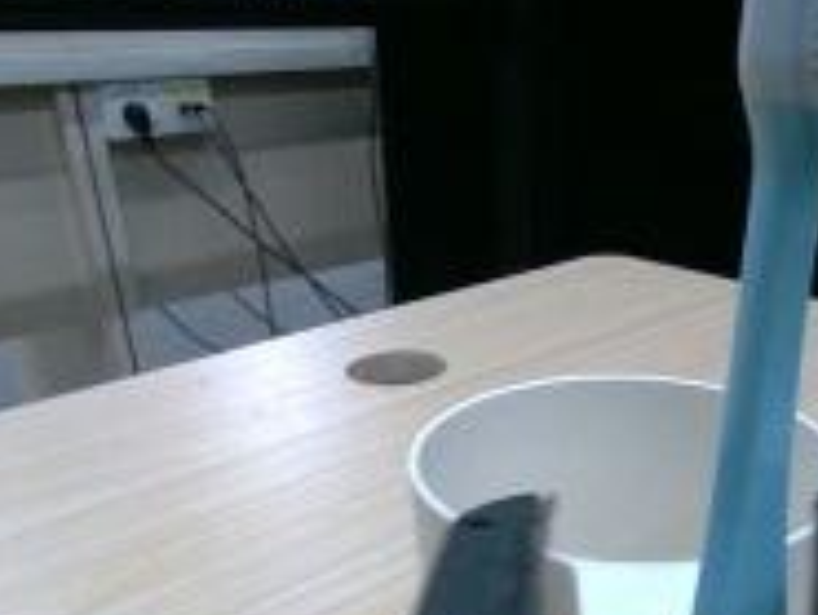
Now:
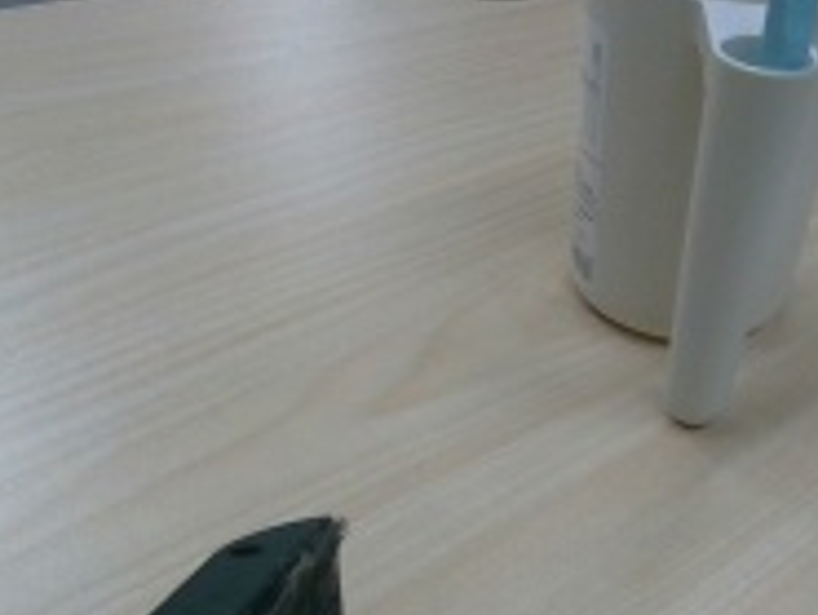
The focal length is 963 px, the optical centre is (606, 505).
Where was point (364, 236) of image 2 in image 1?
out of view
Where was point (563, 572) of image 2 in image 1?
out of view
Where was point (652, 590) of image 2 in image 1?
out of view
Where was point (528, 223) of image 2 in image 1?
out of view
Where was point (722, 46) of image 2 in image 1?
out of view
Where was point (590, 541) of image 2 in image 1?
out of view
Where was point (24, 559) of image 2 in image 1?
out of view
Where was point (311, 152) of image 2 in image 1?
out of view
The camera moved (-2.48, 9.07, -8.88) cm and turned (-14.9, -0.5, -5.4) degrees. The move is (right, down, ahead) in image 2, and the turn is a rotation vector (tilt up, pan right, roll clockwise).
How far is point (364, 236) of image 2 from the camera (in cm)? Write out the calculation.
Same point in image 1: out of view, so can't triangulate
Depth by eye ≈ 32.0 cm
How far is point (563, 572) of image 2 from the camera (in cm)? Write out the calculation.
Same point in image 1: out of view, so can't triangulate
Depth by eye ≈ 22.0 cm
